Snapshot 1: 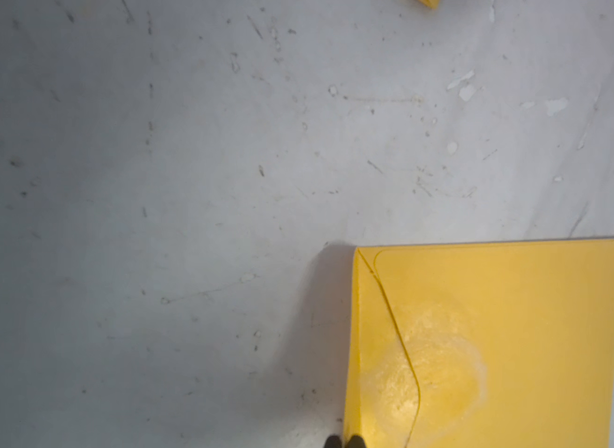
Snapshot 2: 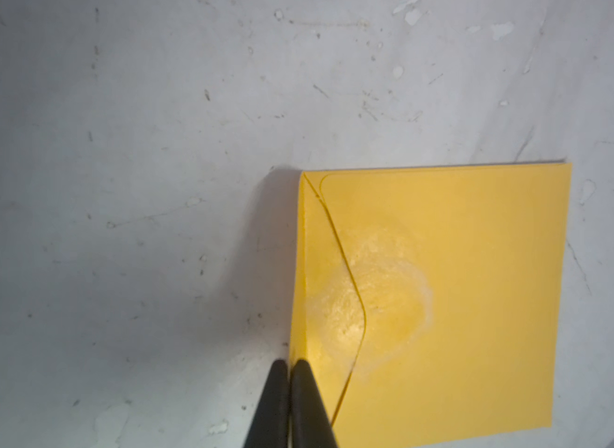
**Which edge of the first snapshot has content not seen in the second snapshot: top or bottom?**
top

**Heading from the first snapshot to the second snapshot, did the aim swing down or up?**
down

